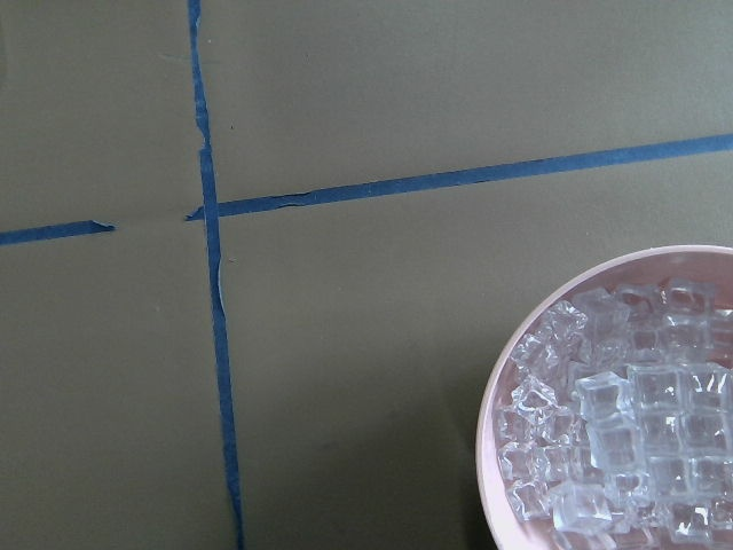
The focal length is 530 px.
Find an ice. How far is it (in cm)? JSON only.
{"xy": [528, 495], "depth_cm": 30.0}
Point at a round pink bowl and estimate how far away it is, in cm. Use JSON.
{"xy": [695, 262], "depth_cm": 26.9}
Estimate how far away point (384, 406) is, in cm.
36.2
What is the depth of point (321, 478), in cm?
36.5
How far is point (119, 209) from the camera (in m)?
0.39
